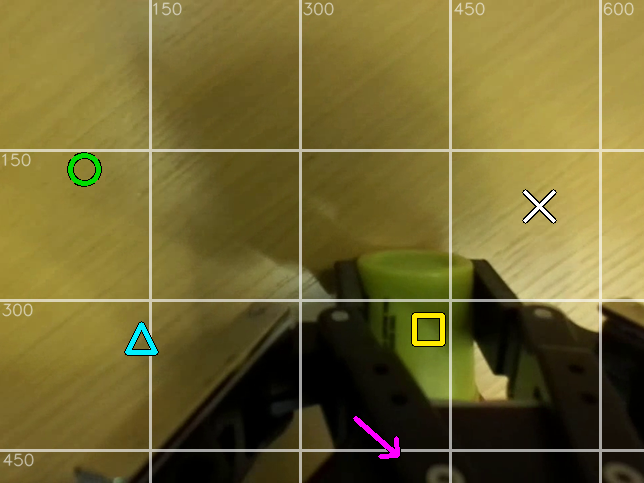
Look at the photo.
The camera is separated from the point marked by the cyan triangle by 18.2 cm.
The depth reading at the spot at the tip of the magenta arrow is 7.2 cm.
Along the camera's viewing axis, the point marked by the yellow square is 14.6 cm out.
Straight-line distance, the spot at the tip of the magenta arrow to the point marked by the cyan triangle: 13.4 cm.
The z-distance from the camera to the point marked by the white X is 18.5 cm.
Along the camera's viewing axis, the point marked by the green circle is 16.1 cm out.
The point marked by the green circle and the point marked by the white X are 16.1 cm apart.
